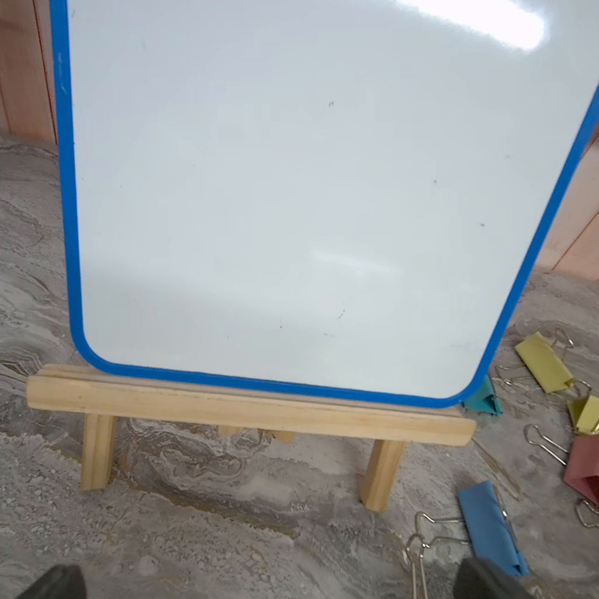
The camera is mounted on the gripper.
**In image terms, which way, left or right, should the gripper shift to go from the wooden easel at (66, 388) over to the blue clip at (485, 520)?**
right

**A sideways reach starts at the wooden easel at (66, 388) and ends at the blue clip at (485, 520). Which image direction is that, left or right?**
right

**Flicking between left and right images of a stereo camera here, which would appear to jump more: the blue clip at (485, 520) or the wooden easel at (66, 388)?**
the wooden easel

